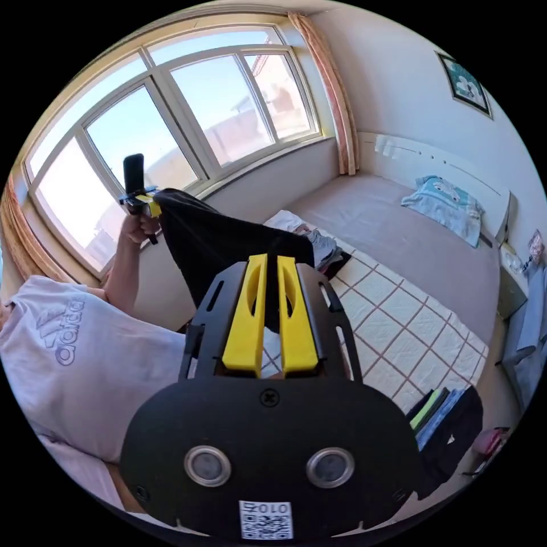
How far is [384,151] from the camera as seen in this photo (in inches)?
48.78

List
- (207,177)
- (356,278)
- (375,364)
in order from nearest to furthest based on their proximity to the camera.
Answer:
(375,364) < (356,278) < (207,177)

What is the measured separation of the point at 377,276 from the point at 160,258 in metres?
1.603

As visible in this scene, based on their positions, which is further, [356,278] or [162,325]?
[162,325]

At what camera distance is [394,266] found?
2.833 ft

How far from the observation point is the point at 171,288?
1298 mm

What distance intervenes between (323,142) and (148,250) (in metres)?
2.079

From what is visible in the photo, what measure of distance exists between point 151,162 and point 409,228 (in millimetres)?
2197

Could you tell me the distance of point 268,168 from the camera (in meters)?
1.275

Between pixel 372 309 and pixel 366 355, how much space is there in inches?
9.88

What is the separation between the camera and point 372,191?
1366 mm

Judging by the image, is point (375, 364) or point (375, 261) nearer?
point (375, 364)

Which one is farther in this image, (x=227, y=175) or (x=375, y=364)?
(x=227, y=175)

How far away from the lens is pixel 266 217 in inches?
60.87

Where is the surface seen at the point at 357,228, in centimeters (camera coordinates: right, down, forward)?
(67.0, -38.3, 114.0)

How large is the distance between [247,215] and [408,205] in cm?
157.1

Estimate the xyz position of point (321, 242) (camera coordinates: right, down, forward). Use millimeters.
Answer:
(311, -223, 994)

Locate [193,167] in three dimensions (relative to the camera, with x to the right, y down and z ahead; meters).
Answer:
(-0.717, -0.970, 1.117)

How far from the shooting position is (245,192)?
1296mm

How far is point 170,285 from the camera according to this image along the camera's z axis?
50.27 inches

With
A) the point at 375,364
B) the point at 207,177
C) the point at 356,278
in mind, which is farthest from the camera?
the point at 207,177

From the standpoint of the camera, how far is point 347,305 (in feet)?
2.683

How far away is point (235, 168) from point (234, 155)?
0.487ft
